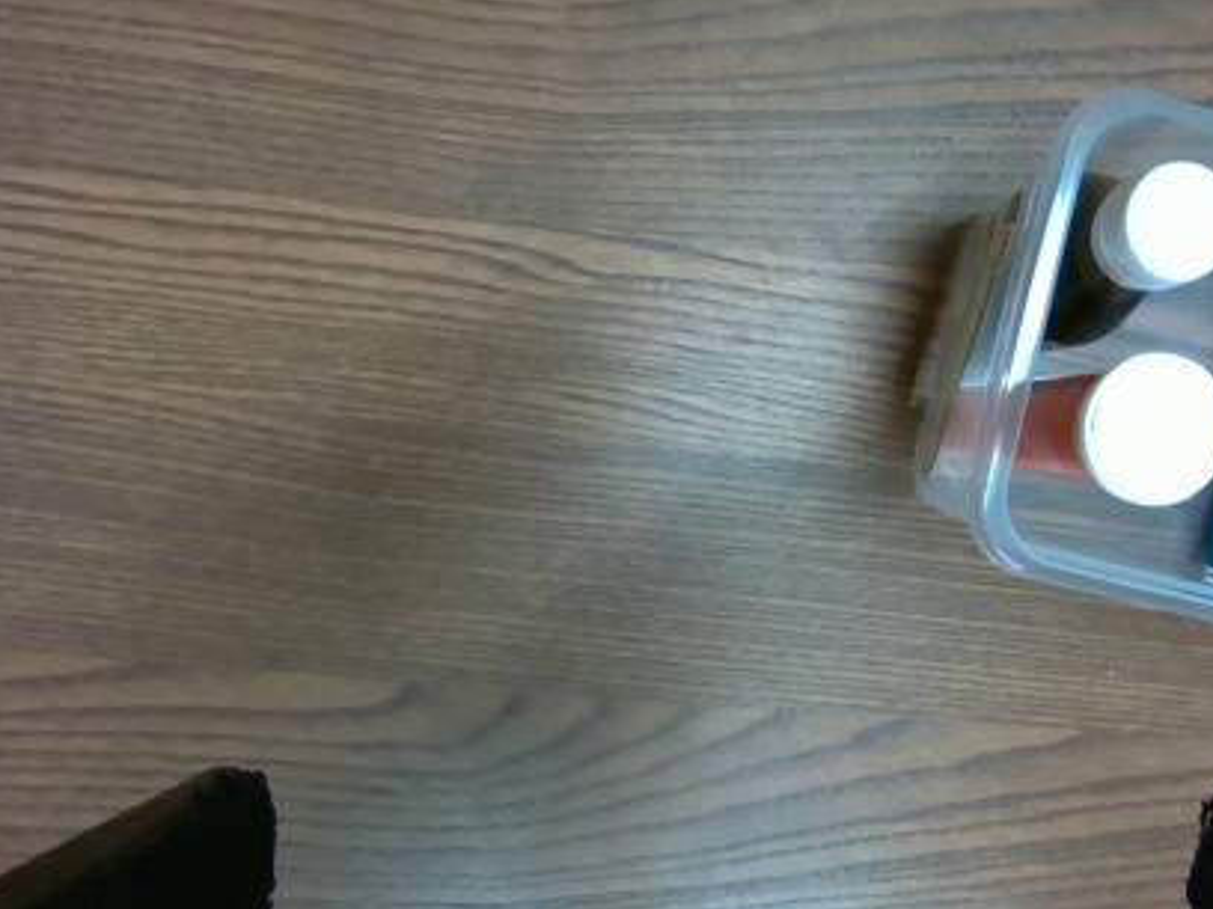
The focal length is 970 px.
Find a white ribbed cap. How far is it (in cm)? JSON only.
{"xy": [1172, 215], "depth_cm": 23.5}
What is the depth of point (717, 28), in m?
0.333
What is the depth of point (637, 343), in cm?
33.8
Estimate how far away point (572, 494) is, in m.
0.339
